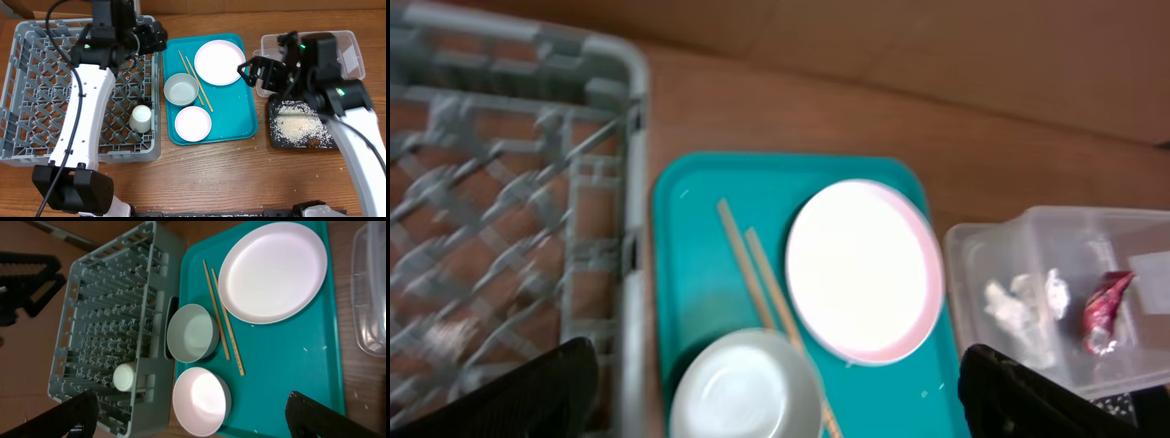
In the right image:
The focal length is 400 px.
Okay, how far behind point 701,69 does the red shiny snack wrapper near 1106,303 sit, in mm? 99
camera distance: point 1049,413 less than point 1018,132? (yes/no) Yes
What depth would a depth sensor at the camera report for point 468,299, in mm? 288
